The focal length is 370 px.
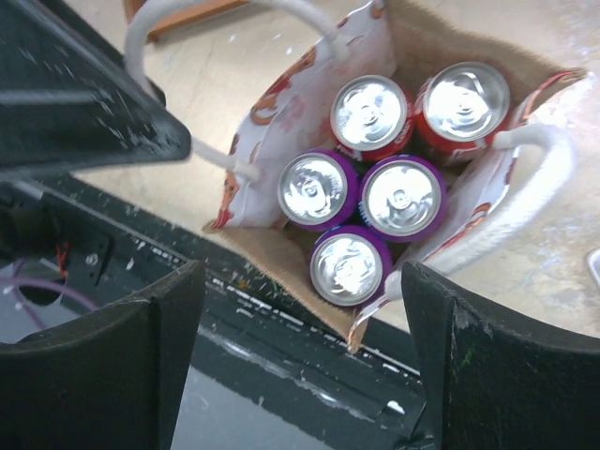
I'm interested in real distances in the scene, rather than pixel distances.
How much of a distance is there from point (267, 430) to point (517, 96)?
15.99 inches

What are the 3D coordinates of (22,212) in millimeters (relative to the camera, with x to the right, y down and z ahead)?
(-347, -22, 446)

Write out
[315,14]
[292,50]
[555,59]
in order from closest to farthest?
[315,14] < [555,59] < [292,50]

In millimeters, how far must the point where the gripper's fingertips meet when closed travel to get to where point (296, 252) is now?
191

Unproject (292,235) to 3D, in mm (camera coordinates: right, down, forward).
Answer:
(-13, 6, 372)

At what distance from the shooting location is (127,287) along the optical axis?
45.8 centimetres

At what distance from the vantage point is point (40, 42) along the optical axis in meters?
0.10

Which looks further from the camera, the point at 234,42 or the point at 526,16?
the point at 234,42

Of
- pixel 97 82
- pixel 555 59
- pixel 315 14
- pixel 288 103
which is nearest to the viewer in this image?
pixel 97 82

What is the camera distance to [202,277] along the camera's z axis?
150mm

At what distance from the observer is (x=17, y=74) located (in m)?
0.10

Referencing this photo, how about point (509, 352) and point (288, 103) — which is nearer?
point (509, 352)

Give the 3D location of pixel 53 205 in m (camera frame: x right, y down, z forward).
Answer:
(-0.338, -0.032, 0.488)

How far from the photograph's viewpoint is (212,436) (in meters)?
0.43

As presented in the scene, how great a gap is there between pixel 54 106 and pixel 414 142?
9.63 inches

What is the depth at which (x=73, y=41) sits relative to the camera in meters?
0.11

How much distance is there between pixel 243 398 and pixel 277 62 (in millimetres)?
382

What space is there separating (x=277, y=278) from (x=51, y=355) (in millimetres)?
191

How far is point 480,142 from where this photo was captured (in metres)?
0.25

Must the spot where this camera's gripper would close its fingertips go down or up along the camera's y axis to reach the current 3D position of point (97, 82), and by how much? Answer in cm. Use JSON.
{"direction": "up", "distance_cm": 6.3}

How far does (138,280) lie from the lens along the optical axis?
1.504 ft

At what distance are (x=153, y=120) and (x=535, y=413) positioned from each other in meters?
0.14

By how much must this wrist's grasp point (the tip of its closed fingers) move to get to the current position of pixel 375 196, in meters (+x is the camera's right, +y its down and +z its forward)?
(0.052, -0.040, 0.120)

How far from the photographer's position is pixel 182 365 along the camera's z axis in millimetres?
123

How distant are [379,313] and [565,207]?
20.3 centimetres

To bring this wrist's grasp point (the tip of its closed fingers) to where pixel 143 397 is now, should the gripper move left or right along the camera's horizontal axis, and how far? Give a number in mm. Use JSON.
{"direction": "left", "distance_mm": 41}

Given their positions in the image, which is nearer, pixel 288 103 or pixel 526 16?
pixel 288 103
